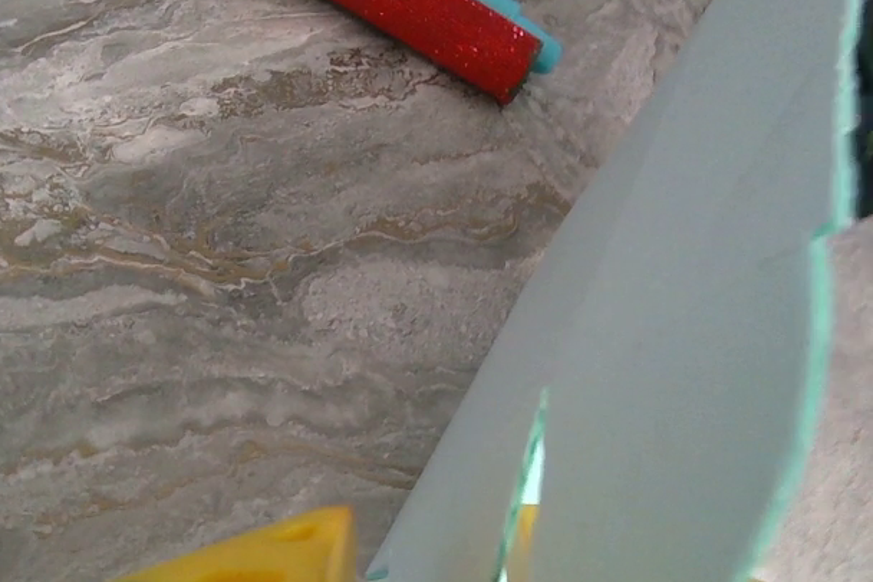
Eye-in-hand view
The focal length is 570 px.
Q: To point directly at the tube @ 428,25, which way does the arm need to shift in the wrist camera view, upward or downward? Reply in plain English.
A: Up in the wrist-cam view.
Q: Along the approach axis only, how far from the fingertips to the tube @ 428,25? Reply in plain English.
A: 11.0 inches or so.
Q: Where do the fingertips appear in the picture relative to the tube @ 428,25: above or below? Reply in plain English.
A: The fingertips appear below the tube @ 428,25 in the picture.
